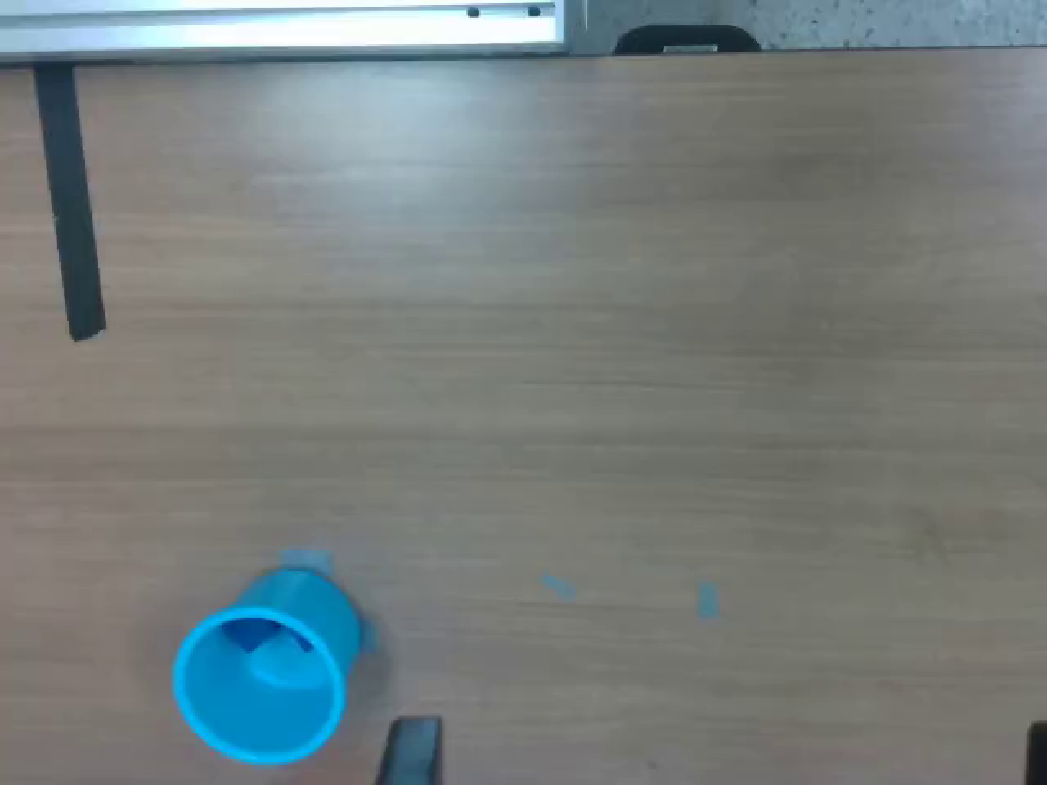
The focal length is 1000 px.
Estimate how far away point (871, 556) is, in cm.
60.2
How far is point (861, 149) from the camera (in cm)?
54.3
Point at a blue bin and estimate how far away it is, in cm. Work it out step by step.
Pixel: (262, 681)
Edge pixels: (229, 608), (328, 738)
Size in pixels = √((328 − 229)² + (738 − 608)²) = 163 px
Real size ≈ 9.5 cm
Depth = focal length × real size ÷ size in pixels = 1000 × 9.5 ÷ 163 = 58.3 cm
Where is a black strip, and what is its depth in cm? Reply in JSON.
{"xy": [71, 205], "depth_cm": 58.7}
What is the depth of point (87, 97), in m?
0.569
